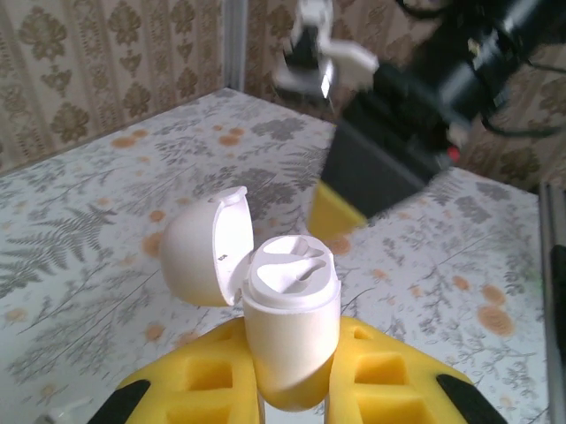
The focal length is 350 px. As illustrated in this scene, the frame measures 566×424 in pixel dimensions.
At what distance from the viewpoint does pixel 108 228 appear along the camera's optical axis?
431 millimetres

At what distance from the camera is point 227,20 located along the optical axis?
0.800m

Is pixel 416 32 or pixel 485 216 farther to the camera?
pixel 416 32

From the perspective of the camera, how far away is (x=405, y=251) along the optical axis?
1.519 feet

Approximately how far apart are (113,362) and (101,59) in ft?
1.681

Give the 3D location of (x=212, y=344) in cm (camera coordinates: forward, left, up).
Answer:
(7.4, 1.6, -2.9)

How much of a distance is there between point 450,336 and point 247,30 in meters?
0.774

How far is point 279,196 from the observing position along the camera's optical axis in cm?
52.5

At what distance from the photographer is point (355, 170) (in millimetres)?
181

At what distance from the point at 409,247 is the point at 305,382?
1.420ft

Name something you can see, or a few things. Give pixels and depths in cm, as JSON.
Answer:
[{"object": "lid", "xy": [199, 256], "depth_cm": 6.2}, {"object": "white charging case", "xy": [292, 292], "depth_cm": 6.9}]

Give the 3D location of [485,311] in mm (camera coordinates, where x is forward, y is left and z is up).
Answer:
(399, -234, -116)

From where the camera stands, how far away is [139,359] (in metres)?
0.309

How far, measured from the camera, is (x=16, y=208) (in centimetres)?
43.9

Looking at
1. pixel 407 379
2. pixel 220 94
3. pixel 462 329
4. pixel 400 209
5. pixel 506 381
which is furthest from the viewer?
pixel 220 94

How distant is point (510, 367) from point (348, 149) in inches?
12.56

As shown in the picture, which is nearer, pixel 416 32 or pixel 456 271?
pixel 456 271

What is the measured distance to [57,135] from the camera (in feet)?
1.863
